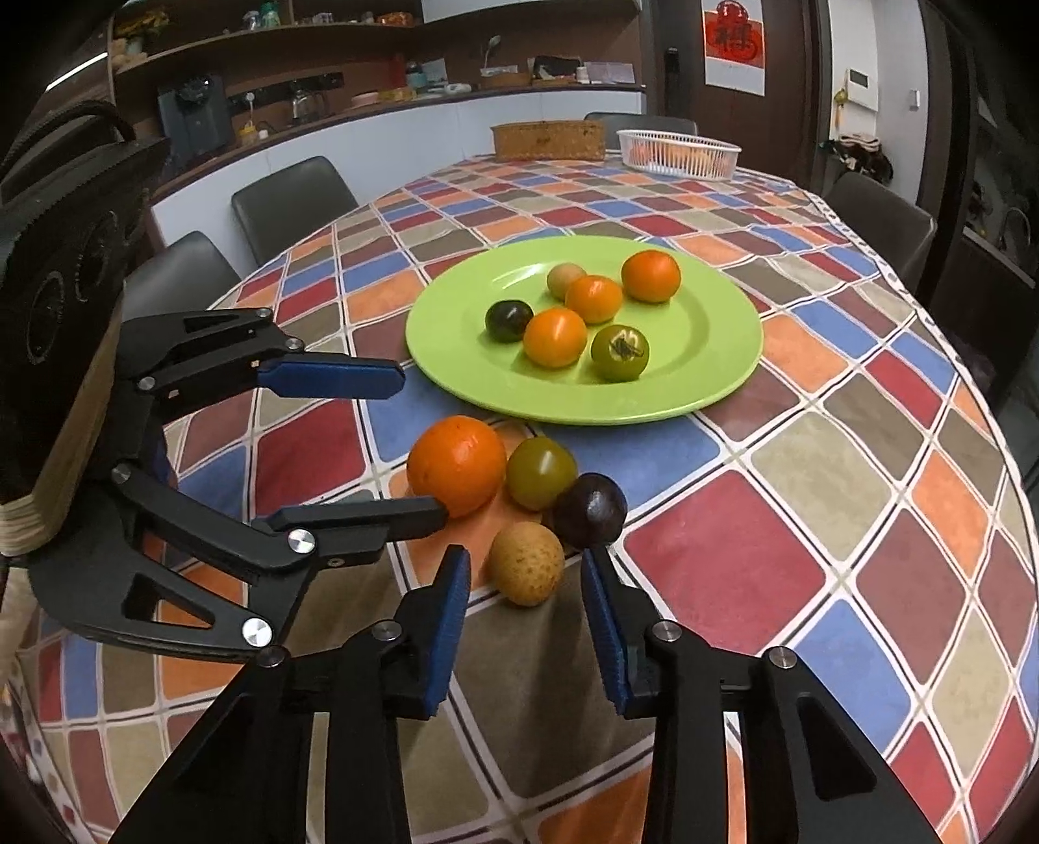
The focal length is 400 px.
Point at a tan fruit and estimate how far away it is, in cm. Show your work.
Pixel: (526, 563)
Opposite edges: (496, 534), (554, 591)
Span in the image = √((554 − 496)² + (591 − 534)²) = 81 px
Physical span ≈ 2.7 cm
Depth = focal length × physical span / span in the image = 400 × 2.7 / 81 = 13.3 cm
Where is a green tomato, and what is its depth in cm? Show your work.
Pixel: (540, 472)
Opposite edges: (511, 501), (562, 445)
Span in the image = √((562 − 511)² + (501 − 445)²) = 76 px
Physical span ≈ 2.8 cm
Depth = focal length × physical span / span in the image = 400 × 2.8 / 76 = 14.7 cm
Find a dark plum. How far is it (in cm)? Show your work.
Pixel: (591, 510)
Opposite edges: (565, 489), (615, 541)
Span in the image = √((615 − 565)² + (541 − 489)²) = 72 px
Physical span ≈ 2.5 cm
Depth = focal length × physical span / span in the image = 400 × 2.5 / 72 = 13.9 cm
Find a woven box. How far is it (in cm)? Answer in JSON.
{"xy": [549, 139], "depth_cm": 69.9}
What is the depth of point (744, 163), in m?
1.55
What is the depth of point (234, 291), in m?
0.42
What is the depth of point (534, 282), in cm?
27.6
